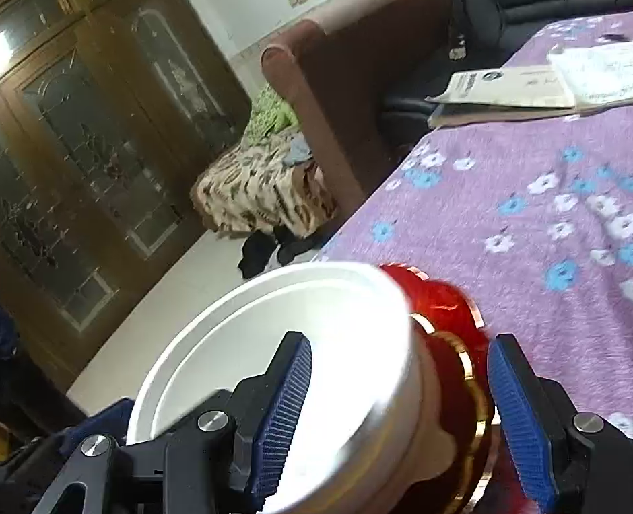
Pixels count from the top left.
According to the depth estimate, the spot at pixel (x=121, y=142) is 8.5 feet from the camera.
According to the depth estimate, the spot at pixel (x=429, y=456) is 0.4 feet from the camera.
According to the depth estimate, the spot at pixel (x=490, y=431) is 0.5 feet from the camera.
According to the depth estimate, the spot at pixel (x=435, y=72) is 4.3 feet from the camera.
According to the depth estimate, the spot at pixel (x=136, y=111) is 8.6 feet from the camera.
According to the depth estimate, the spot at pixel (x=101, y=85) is 8.0 feet from the camera.
